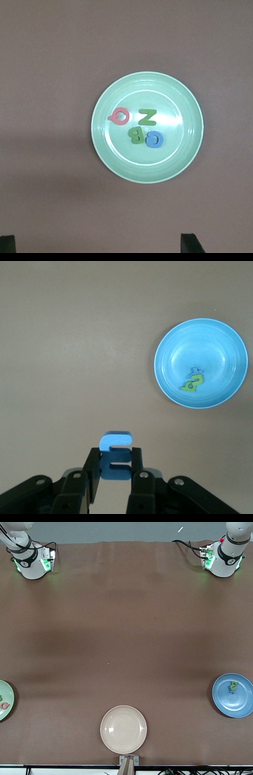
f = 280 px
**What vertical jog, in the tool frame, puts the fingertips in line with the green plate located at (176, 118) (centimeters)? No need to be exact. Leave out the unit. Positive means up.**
5

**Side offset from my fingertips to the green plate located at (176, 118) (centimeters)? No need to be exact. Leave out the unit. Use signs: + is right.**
12

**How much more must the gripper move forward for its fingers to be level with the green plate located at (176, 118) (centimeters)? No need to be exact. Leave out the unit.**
35

